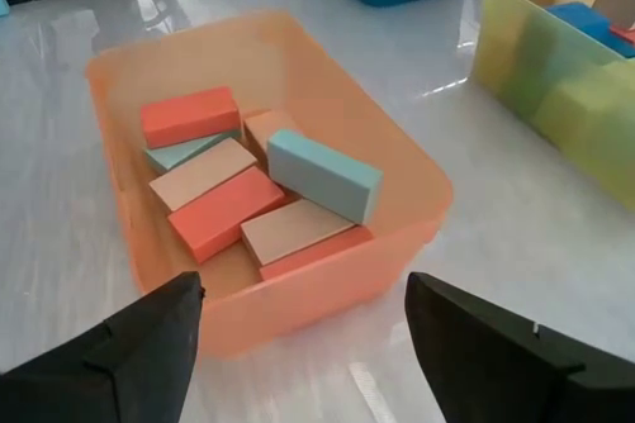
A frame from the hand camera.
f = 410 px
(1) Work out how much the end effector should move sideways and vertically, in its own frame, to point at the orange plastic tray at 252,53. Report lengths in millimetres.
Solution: 17 millimetres left, 66 millimetres up
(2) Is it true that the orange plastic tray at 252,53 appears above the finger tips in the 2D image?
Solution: yes
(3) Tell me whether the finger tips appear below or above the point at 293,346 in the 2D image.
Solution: above
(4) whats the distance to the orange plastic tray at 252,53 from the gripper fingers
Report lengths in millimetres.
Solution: 206 millimetres
